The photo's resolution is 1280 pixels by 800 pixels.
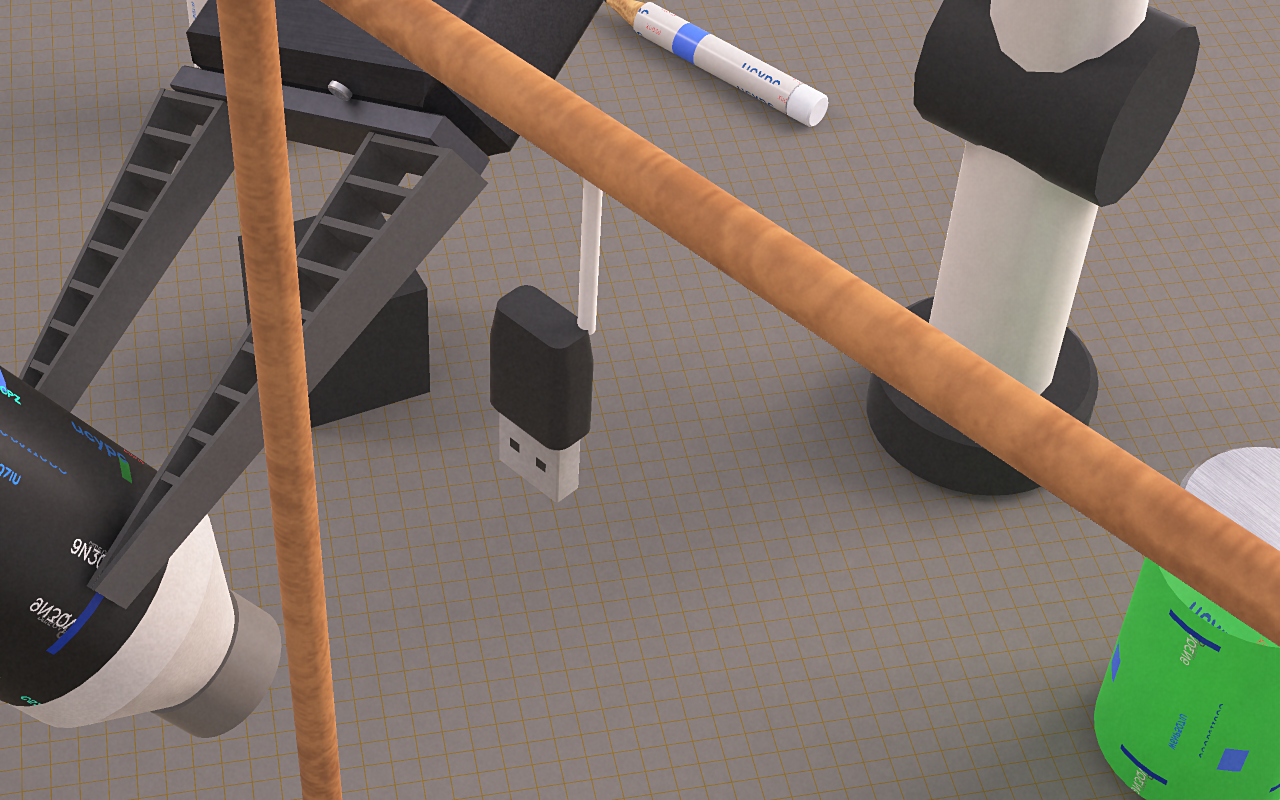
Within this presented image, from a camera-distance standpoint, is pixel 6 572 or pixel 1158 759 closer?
pixel 6 572

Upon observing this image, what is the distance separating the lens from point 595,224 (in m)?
0.271

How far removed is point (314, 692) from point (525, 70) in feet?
0.612

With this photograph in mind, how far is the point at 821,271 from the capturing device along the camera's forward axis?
0.799 feet

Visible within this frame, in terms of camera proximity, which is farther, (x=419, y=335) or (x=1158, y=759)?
(x=419, y=335)

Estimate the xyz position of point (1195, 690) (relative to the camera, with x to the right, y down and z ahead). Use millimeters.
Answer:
(185, 97, 710)

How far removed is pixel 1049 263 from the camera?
79.7 centimetres

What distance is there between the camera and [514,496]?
85.1 cm

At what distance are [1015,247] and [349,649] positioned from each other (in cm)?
28.8

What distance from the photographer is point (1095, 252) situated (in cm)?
97.3

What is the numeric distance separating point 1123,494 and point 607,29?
876mm

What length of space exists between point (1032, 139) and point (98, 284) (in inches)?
15.18

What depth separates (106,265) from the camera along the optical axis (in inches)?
18.23

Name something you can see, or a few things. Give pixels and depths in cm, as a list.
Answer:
- plug [540,388]: 28.8 cm

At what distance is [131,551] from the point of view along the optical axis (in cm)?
39.6

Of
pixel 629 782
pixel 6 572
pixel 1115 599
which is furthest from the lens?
pixel 1115 599

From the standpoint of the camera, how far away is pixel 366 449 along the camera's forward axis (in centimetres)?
86.5

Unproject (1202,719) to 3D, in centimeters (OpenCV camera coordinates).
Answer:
(18.9, 10.7, 71.7)
